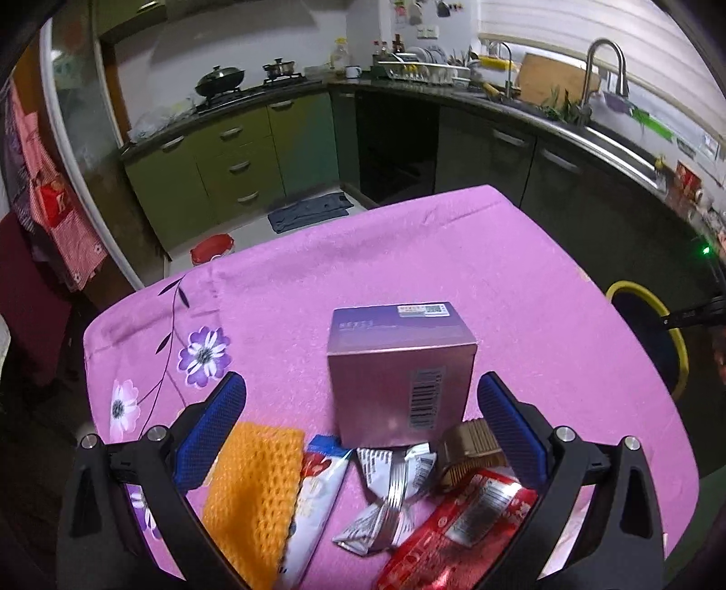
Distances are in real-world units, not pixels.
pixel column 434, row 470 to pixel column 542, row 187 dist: 32.4 in
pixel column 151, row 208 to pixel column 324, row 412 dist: 64.9 in
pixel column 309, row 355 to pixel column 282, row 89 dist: 63.0 in
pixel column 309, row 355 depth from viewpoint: 9.1 in
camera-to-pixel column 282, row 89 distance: 47.3 in
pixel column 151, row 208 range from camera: 47.4 in
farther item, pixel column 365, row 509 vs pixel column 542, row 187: pixel column 542, row 187
